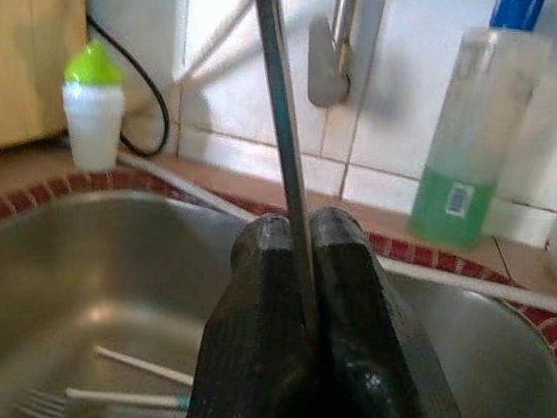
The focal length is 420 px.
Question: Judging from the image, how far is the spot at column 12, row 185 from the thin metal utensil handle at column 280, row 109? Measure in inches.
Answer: 14.4

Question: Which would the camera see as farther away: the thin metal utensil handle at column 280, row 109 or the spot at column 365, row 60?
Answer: spot at column 365, row 60

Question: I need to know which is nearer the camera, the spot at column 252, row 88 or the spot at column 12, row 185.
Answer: spot at column 12, row 185

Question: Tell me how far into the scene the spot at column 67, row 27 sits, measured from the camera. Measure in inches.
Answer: 15.9

